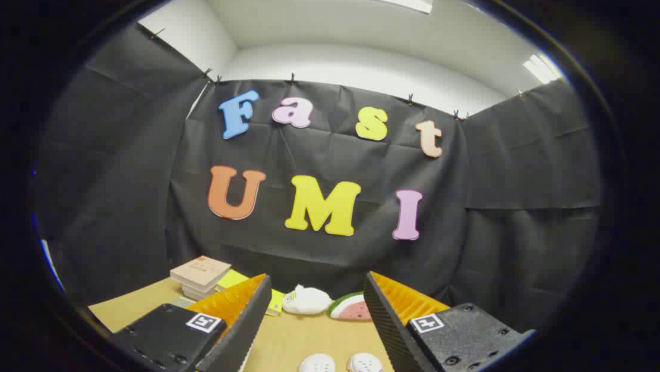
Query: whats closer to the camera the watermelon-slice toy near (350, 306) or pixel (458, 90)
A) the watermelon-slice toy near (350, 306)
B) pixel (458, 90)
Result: A
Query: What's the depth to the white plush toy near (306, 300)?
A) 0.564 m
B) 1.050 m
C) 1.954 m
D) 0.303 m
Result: A
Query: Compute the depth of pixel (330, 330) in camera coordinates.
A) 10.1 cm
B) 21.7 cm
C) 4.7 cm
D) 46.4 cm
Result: D
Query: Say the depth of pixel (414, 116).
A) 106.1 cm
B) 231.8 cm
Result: A
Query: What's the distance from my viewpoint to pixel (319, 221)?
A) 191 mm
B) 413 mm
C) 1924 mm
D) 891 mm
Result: D
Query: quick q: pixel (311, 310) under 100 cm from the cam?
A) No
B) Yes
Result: B
